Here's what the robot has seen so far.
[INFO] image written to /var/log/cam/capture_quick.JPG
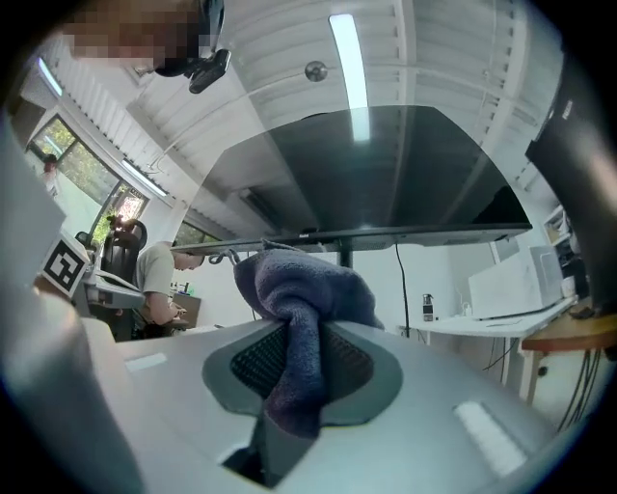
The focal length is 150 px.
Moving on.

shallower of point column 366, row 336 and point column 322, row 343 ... point column 366, row 336
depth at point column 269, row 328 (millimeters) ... 78
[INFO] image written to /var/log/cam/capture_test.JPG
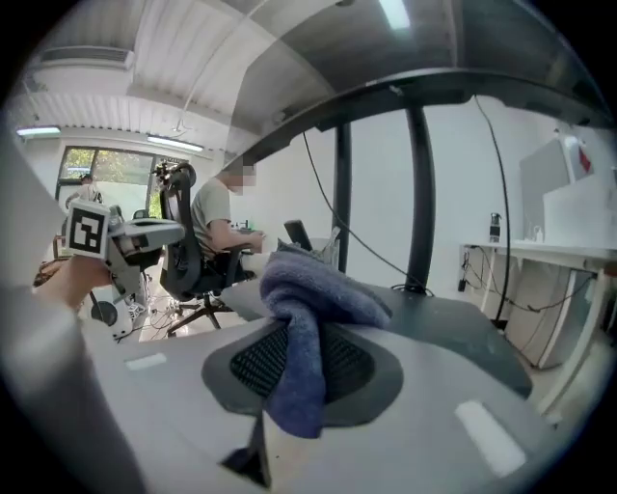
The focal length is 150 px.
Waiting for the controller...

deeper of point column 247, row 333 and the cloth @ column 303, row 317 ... cloth @ column 303, row 317
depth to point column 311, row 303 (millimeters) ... 95
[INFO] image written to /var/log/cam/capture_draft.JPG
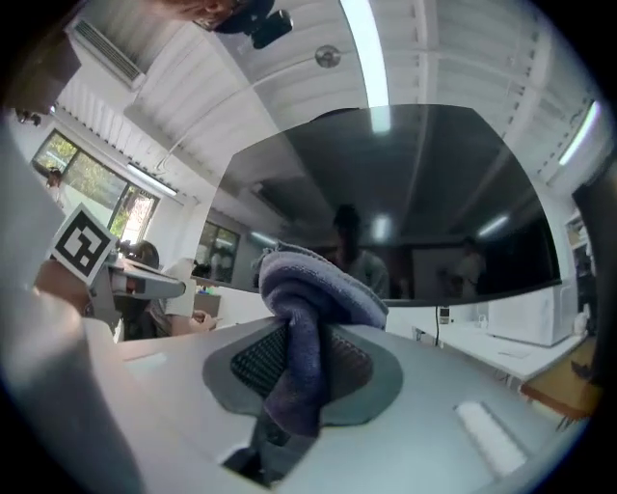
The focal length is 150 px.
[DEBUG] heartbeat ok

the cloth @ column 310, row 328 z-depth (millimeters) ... 88
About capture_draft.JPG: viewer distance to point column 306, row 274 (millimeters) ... 91
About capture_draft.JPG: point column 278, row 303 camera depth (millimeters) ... 95
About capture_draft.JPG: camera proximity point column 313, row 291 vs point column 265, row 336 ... point column 265, row 336
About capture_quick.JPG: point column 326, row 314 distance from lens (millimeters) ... 96
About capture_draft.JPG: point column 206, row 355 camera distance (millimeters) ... 44
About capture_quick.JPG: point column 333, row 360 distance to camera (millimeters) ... 80
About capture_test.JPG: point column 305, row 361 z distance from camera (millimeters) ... 81
